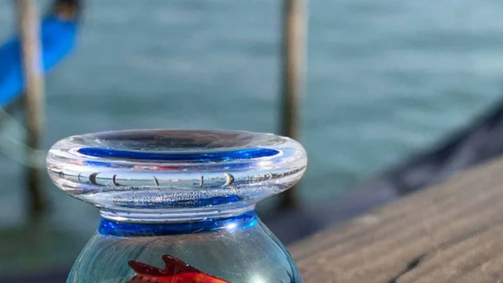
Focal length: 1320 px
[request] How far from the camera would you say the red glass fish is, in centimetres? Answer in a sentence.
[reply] The picture puts the red glass fish at a depth of 23 cm.
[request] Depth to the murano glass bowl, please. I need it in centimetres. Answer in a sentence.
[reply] The camera is separated from the murano glass bowl by 23 cm.
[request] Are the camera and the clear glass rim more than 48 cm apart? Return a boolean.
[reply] false
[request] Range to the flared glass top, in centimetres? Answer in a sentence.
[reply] From the viewpoint of this photo, the flared glass top is 22 cm away.
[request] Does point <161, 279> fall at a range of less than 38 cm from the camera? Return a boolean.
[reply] true
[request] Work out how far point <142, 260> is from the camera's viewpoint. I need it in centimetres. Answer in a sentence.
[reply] The distance from the camera to point <142, 260> is 23 cm.
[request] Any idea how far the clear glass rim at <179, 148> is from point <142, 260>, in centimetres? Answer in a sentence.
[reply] Measured point to point, the clear glass rim at <179, 148> and point <142, 260> are 2 cm apart.
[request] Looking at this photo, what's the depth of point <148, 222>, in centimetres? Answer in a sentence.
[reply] From the viewpoint of this photo, point <148, 222> is 23 cm away.
